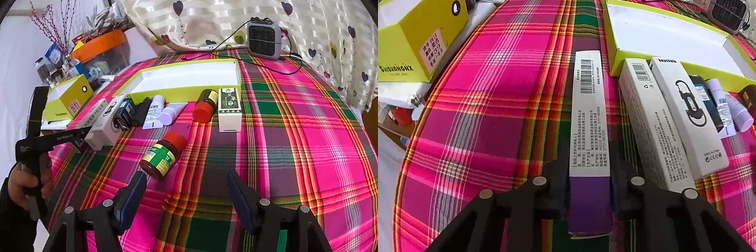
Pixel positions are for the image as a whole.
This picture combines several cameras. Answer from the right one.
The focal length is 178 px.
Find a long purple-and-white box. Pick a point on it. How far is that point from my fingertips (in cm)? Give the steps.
Where the fingertips would meet: pixel (587, 146), depth ≈ 13.1 cm
Long purple-and-white box: pixel (589, 117), depth ≈ 11.1 cm
Ahead = object depth − fingertip depth = 11.1 − 13.1 = -2.0 cm
Right of the fingertips ≈ 0.1 cm
Down from the fingertips ≈ -2.4 cm
Straight-line distance = √(ahead² + right² + down²) = √((-2.0)² + 0.1² + (-2.4)²) = 3.1 cm
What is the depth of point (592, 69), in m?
0.142
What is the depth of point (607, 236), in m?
0.092
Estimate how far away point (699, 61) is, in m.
0.225
